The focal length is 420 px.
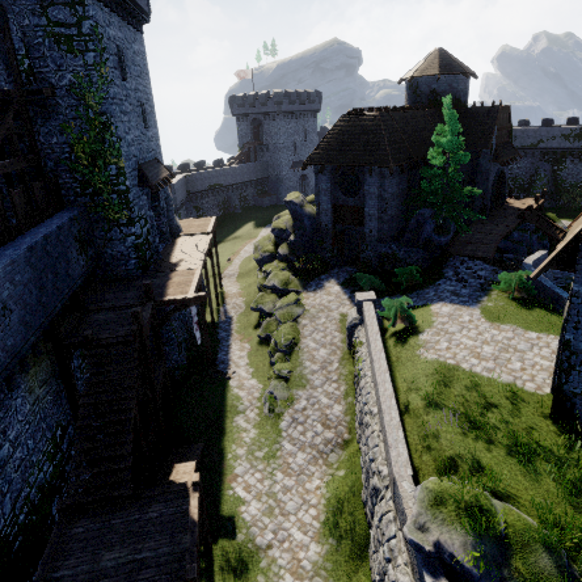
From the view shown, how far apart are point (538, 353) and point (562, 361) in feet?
15.0

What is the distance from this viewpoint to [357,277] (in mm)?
27432

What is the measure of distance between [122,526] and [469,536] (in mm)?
9345

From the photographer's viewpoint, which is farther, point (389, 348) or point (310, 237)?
point (310, 237)

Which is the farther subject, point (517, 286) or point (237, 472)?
point (517, 286)

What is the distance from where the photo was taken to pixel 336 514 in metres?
15.2

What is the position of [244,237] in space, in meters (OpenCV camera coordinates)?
(-5.76, -6.79, 52.38)

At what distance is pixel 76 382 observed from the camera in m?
19.0

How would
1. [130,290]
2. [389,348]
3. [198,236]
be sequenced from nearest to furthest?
[389,348] → [130,290] → [198,236]

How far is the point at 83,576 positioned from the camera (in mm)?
11307

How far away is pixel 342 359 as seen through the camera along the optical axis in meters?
22.3

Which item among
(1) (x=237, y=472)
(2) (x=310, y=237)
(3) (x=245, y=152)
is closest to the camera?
(1) (x=237, y=472)

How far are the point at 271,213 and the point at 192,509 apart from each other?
169ft

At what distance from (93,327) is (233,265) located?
2409 cm

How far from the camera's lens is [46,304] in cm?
1549

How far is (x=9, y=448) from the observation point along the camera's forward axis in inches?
521

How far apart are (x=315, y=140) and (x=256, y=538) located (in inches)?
2590

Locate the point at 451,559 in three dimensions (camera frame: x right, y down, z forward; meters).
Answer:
(3.41, 5.63, 9.17)

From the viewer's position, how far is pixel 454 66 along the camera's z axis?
3387cm

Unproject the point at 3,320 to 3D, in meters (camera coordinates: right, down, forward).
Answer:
(-8.38, 0.82, 12.53)

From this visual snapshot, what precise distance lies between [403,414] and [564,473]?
4840 millimetres

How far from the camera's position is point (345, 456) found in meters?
17.6

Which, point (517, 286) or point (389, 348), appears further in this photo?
point (517, 286)
